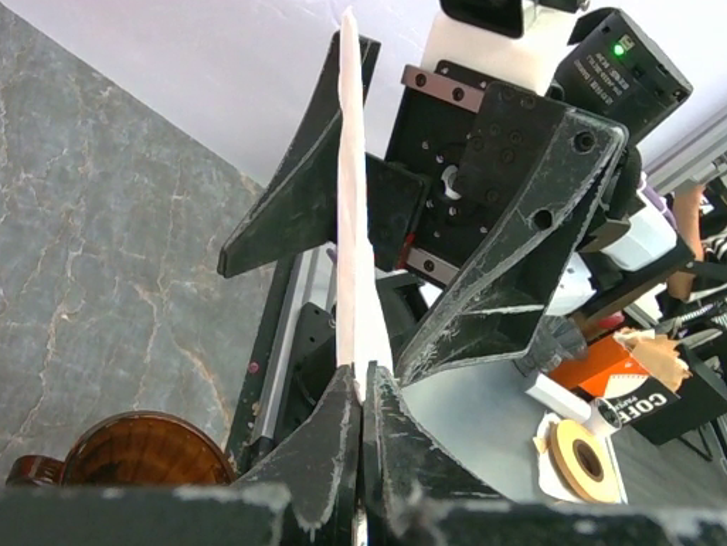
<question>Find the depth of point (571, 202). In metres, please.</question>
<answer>0.226 m</answer>
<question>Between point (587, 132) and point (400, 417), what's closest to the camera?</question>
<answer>point (400, 417)</answer>
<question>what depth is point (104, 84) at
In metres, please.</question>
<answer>0.646 m</answer>
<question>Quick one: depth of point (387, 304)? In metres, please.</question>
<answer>0.497 m</answer>
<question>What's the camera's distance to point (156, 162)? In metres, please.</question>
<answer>0.630 m</answer>
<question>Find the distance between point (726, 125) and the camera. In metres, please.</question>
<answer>0.704 m</answer>
